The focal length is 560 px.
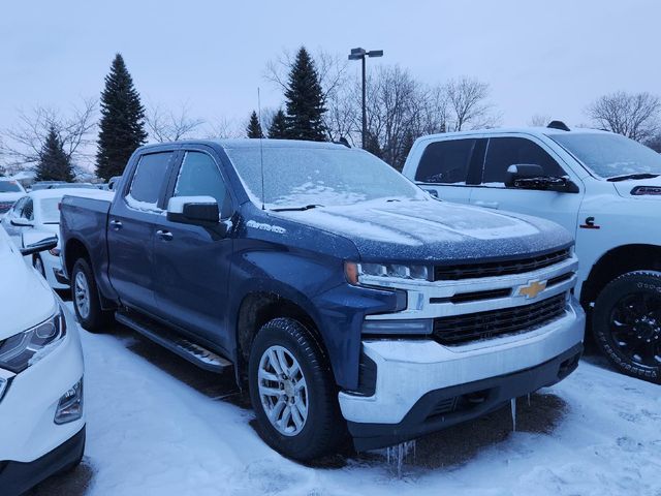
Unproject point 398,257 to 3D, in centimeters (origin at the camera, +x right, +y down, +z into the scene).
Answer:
(33, 5, 271)

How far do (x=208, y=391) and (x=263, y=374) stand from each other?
117 centimetres

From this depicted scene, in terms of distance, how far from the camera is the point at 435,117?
4791 centimetres

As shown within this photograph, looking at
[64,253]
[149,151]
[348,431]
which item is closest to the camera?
[348,431]

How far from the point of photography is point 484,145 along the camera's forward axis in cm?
581

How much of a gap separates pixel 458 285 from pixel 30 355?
197 cm

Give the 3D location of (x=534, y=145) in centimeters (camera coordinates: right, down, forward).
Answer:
(194, -98, 534)

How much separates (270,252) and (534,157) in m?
3.22

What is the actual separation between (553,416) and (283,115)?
32.7 m

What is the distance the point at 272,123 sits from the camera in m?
36.2

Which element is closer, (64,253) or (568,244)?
(568,244)

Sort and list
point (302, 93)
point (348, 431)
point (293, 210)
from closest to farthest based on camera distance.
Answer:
point (348, 431), point (293, 210), point (302, 93)

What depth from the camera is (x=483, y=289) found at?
2.84 metres

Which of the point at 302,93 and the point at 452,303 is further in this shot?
the point at 302,93

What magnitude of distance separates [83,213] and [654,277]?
5.13 metres

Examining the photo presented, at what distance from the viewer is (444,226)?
3.13 metres

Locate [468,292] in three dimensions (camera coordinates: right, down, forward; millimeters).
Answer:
(685, 223, 2797)

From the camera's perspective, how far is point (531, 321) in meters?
3.16

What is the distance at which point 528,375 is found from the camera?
9.65 ft

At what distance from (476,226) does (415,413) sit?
114 cm

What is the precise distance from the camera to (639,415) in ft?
12.1

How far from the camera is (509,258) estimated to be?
2938 mm
